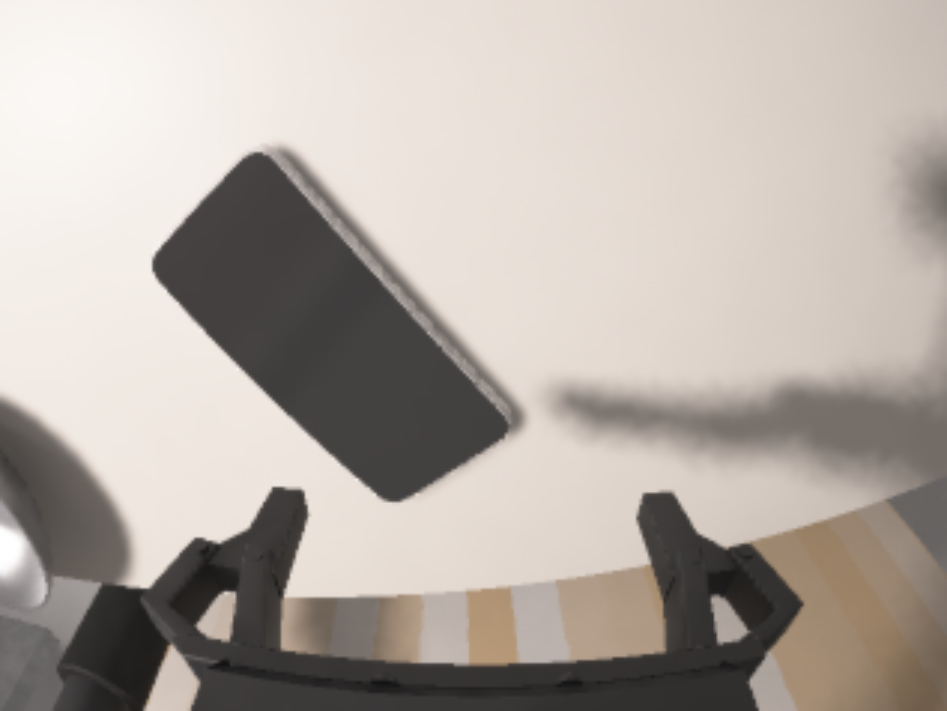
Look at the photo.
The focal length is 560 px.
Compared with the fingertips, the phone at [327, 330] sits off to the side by 5.8 centimetres left.
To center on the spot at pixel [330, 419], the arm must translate left.
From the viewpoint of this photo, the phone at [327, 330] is 21.5 centimetres away.
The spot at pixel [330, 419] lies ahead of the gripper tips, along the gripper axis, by 8.3 centimetres.
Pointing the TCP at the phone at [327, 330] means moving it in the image up.
